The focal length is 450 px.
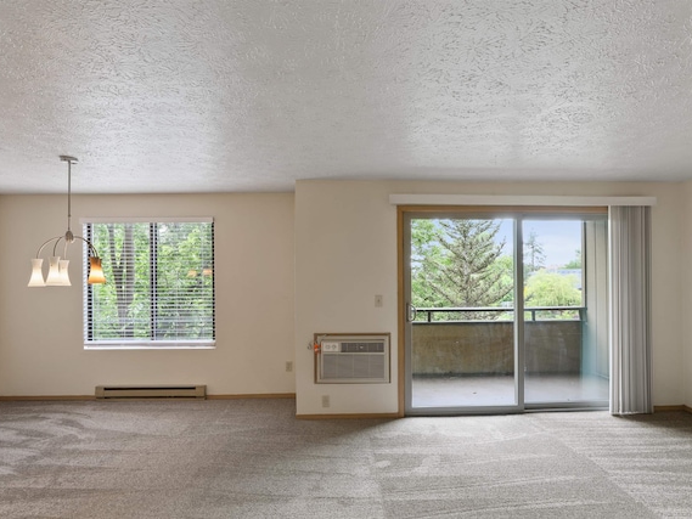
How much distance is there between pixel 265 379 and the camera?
5342 millimetres

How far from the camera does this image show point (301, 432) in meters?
4.15

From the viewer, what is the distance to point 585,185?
461 cm

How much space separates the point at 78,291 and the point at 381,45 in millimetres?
5071

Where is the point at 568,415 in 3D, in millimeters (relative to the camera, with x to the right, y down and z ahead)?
(2296, 1605, 4565)

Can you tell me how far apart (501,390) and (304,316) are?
222cm

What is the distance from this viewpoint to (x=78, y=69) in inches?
77.1

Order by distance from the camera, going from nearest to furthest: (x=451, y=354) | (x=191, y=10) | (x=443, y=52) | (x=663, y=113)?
(x=191, y=10)
(x=443, y=52)
(x=663, y=113)
(x=451, y=354)

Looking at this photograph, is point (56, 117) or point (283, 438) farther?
point (283, 438)

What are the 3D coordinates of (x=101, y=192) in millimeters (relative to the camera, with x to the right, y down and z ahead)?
(-2840, -778, 5248)

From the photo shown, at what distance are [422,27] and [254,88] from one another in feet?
2.98

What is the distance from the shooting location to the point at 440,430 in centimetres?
414

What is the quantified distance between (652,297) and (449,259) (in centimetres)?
218

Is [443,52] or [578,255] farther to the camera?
[578,255]

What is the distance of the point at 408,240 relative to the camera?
461cm

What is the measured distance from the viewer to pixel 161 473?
11.0 ft

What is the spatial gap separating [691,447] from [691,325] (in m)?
1.46

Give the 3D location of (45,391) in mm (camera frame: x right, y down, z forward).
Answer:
(-3538, 1563, 5331)

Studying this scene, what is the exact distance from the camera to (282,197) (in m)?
5.39

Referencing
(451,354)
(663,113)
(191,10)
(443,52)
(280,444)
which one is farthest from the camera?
(451,354)

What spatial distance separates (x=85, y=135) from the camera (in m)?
2.93

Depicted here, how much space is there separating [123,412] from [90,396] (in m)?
0.84

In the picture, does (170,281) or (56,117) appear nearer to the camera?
(56,117)
